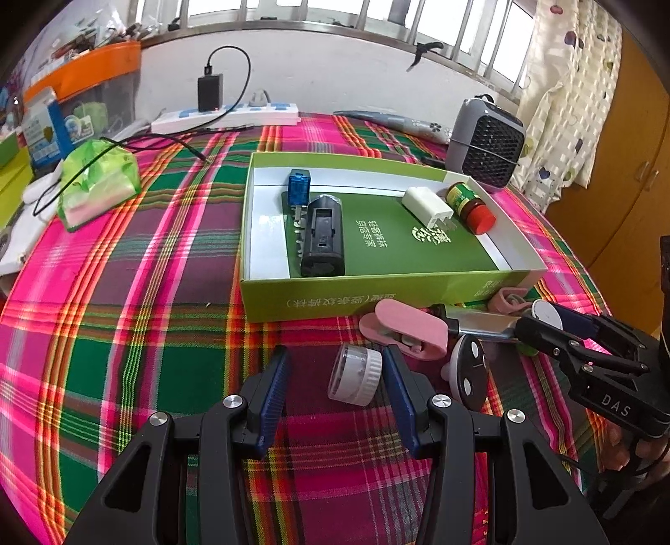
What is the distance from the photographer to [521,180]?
53.9cm

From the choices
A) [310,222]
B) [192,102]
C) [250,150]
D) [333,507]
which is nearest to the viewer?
[333,507]

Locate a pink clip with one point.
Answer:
(404, 333)

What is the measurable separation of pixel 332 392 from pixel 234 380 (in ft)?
0.16

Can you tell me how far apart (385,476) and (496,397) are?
87 mm

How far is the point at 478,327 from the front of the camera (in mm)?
146

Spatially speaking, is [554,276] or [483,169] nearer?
[554,276]

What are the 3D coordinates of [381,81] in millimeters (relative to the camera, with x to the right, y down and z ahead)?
(119, -511, 490)

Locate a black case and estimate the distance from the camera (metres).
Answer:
(323, 237), 0.155 metres

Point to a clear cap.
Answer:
[355,374]

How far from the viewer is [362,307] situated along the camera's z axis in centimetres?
14.3

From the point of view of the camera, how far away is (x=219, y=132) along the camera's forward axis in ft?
1.02

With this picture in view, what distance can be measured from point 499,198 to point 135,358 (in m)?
0.47

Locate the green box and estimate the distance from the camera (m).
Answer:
(377, 289), 0.132 m

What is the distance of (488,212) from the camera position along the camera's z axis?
0.22 meters

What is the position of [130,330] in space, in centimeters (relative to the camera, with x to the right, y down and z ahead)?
(-12.0, 2.7, 11.5)

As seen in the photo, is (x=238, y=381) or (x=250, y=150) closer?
(x=238, y=381)

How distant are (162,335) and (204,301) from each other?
33mm

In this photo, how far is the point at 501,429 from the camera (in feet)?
0.20

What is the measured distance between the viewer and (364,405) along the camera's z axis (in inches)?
4.19

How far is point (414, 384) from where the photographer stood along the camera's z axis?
0.09 meters
